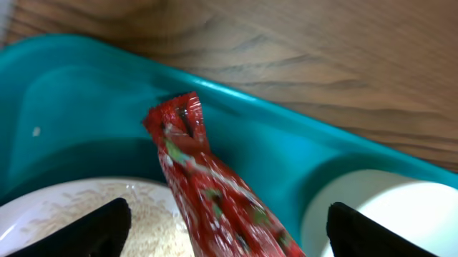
Which should be considered farther from the gripper's fingertips, the red wrapper at (236,228) or the white plate at (41,211)? the white plate
Horizontally, is the gripper to the left or right of the teal tray at (81,88) in the frame? right
is the teal tray at (81,88) down or up from the white plate at (41,211) in the frame up
